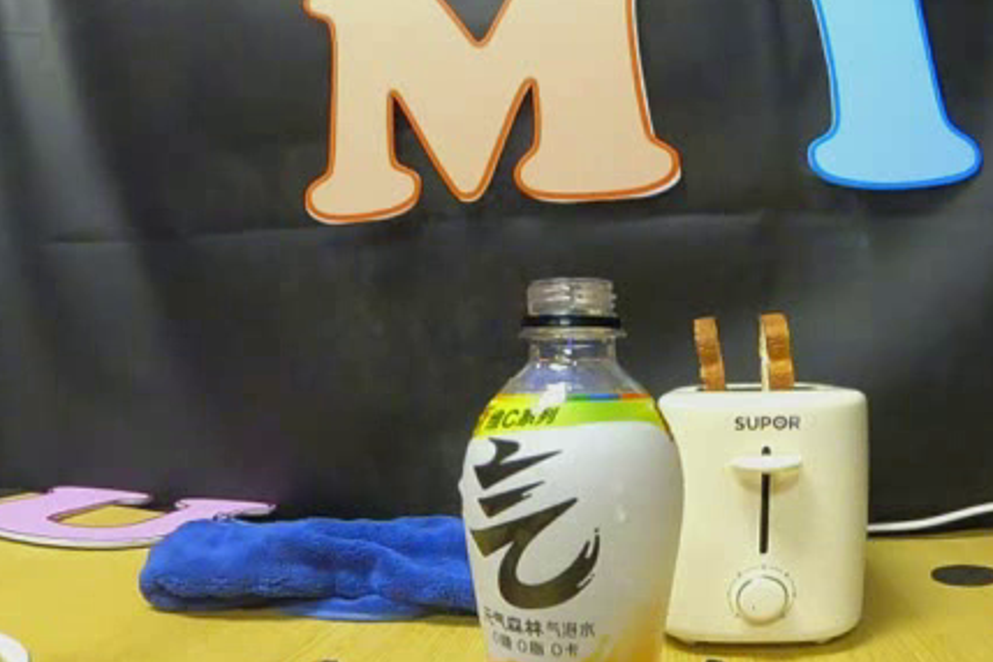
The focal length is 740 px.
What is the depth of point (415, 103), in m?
0.709
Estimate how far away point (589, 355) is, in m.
0.225
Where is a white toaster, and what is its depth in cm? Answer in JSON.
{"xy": [771, 565], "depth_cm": 42.0}
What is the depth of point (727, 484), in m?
0.432
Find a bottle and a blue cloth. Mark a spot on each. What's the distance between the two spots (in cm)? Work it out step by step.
Bottle: pixel (575, 473), depth ~ 19.9 cm
Blue cloth: pixel (339, 565), depth ~ 49.6 cm
Gap across the image ~ 20.4 cm
Depth gap = 49.6 - 19.9 = 29.7 cm
Distance = sqrt(gap across the image**2 + depth gap**2) = sqrt(20.4**2 + 29.7**2) = 36.0 cm
